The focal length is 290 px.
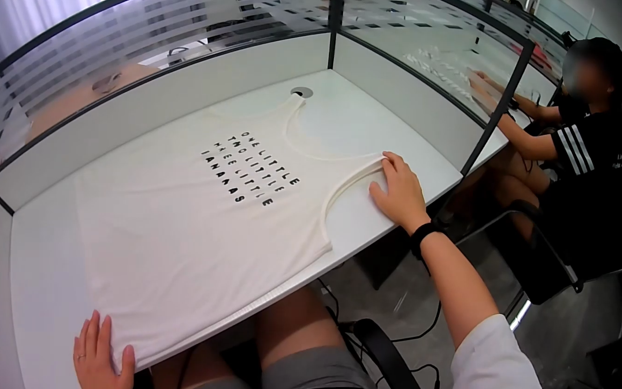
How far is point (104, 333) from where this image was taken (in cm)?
30.3

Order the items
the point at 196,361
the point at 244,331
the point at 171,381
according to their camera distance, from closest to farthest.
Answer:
the point at 171,381 → the point at 196,361 → the point at 244,331

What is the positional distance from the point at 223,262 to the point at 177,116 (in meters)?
0.47

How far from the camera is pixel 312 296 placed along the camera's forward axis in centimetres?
60.6

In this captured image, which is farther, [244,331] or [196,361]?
[244,331]

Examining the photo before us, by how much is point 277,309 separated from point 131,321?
1.066 ft

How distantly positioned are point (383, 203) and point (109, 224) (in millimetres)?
498

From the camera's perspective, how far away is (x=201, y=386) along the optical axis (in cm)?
42.4

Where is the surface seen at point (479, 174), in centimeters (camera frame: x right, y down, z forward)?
(64.0, -9.4, 94.0)

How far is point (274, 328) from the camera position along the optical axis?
0.57 m

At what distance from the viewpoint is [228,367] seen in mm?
513

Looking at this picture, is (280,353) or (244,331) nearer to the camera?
(280,353)

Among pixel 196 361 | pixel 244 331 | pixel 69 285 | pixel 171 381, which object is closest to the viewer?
pixel 69 285

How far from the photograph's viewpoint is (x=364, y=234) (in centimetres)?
46.9

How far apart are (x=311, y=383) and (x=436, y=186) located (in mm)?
471

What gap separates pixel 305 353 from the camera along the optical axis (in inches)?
18.82

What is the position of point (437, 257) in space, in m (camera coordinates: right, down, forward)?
(0.179, 0.082, 0.365)

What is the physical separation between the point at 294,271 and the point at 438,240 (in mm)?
223

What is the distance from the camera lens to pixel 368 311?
3.931 feet

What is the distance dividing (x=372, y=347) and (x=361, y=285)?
785mm

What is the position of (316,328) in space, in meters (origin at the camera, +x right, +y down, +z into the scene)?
(0.016, 0.263, 0.522)

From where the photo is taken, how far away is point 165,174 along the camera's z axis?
507 millimetres

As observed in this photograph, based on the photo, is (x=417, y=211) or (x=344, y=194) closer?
(x=417, y=211)
